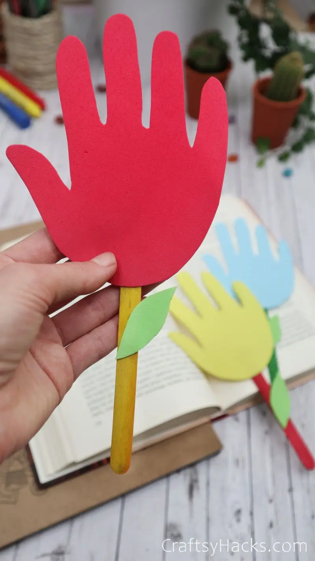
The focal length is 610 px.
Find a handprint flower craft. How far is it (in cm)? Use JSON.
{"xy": [131, 183], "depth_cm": 33.6}
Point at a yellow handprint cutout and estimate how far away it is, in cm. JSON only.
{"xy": [223, 328], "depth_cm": 42.9}
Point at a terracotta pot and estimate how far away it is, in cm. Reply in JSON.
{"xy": [273, 114], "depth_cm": 57.4}
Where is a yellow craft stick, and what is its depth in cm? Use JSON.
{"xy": [124, 389], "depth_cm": 32.8}
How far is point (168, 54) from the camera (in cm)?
31.5
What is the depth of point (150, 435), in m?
0.39
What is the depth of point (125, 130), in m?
0.33
